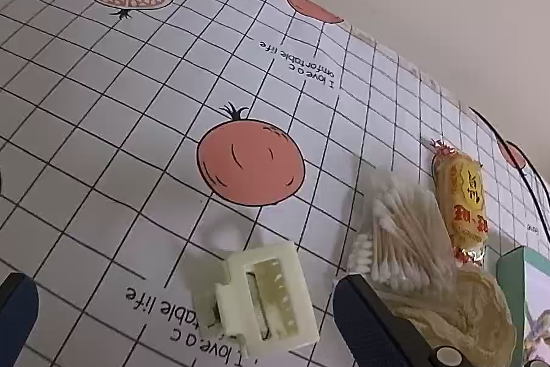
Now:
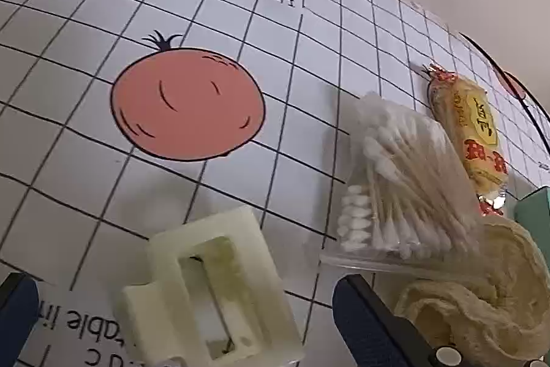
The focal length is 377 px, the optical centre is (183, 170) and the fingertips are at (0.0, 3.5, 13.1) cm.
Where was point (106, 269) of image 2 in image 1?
[190, 275]
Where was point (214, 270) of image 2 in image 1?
[261, 283]
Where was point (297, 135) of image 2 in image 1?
[326, 193]
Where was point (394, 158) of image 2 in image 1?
[394, 217]
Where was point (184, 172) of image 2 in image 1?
[246, 213]
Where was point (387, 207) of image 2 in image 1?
[384, 251]
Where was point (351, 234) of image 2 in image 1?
[357, 267]
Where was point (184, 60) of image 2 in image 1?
[250, 129]
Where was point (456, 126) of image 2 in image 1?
[450, 193]
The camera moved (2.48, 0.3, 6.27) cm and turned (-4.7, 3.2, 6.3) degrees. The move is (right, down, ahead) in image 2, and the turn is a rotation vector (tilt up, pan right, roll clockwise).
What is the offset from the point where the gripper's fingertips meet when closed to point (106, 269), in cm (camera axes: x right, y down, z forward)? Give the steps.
In image 1: (190, 275)
Lens distortion: small
Without the rotation = (190, 275) rotated by (4.7, -3.2, -6.3) degrees = (179, 242)
Parallax in x = 179 − 106 = 73 px
Pixels from centre = 179 − 183 = -4 px
Depth = (focal length × move right − pixels from centre × move ahead) / parallax = (377 × 2.48 − (-4) × 6.27) / 73 = (934.96 − (-25.08)) / 73 = 960.04 / 73 = 13.2 cm
Right of the camera ≈ -2.8 cm
Down from the camera ≈ 3.6 cm
Offset = (right, down, depth) − fingertips = (-2.8, 3.6, 13.2) − (0.0, 3.5, 13.1) = (-2.8, 0.1, 0.1) cm
If I closed now, would that point be between the fingertips? maybe
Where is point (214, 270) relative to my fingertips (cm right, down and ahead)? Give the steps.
In image 1: (261, 283)
Lens distortion: too large to triangulate
Depth by eye ≈ 11.8 cm
Right of the camera = (x − centre x) × depth / focal length = (214 − 183) × 11.8 / 377 = 1.0 cm
Down from the camera = (y − centre y) × depth / focal length = (270 − 170) × 11.8 / 377 = 3.1 cm
Offset = (right, down, depth) − fingertips = (1.0, 3.1, 11.8) − (0.0, 3.5, 13.1) = (1.0, -0.4, -1.3) cm
If I closed now, would that point be between the fingertips? yes
